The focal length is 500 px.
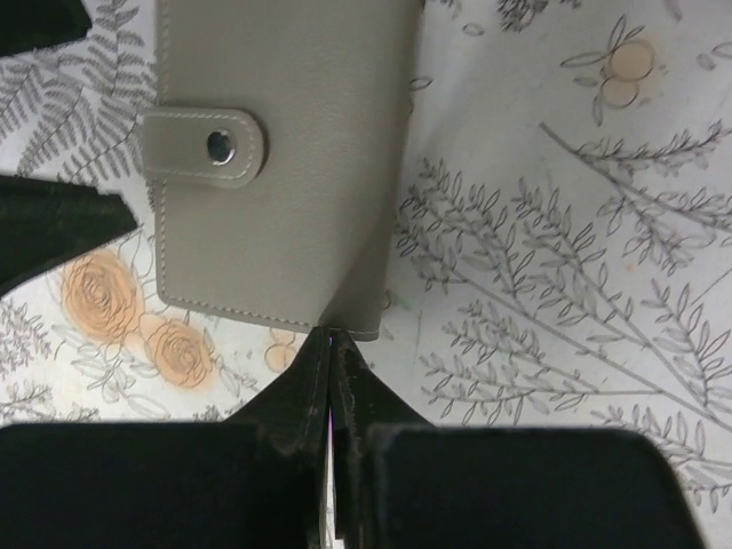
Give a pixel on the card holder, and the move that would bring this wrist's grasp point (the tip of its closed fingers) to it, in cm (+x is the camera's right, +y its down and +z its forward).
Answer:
(291,206), offset (-1.1, -3.9, -0.8)

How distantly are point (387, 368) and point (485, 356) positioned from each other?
32 mm

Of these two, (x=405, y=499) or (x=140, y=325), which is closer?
(x=405, y=499)

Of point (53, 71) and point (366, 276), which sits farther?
point (53, 71)

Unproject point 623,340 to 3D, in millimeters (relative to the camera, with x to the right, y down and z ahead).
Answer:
(73, 19, 144)

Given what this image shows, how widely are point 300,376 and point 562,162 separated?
9.2 centimetres

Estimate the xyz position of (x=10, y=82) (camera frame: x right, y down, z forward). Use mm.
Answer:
(-136, -73, 180)

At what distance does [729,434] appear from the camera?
0.142 m

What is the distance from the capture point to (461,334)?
0.155 meters

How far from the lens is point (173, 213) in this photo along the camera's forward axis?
14.4 cm

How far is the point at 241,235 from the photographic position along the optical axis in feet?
0.471

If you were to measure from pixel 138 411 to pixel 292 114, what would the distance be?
13.8 cm

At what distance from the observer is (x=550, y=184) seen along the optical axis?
0.140 m

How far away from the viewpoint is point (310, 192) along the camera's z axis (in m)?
0.139

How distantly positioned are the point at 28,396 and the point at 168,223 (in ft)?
0.436

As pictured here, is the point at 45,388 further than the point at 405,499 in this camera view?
Yes

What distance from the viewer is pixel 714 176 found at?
13.1cm

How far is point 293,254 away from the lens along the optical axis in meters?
0.144
